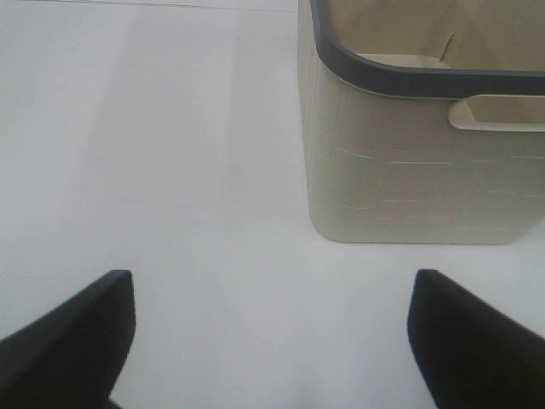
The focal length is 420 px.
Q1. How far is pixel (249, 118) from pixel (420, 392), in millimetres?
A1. About 334 millimetres.

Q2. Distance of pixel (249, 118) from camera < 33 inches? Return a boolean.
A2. true

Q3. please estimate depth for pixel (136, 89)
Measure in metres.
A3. Approximately 0.536 metres.

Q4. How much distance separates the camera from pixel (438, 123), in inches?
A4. That's 10.9 inches.

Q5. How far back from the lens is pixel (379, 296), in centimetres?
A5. 38.2 centimetres.

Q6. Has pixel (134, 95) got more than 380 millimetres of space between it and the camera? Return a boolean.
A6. true

